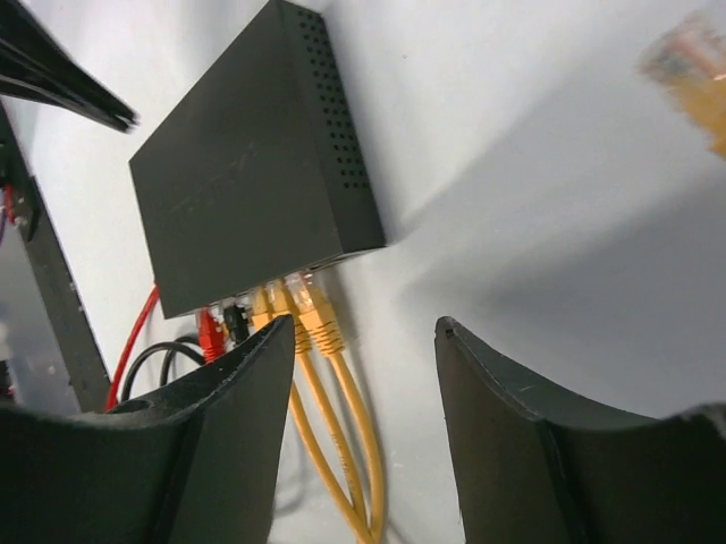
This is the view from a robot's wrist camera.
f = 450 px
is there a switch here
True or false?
True
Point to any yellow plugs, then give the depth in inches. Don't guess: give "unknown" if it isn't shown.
x=306, y=307, 7.8 in
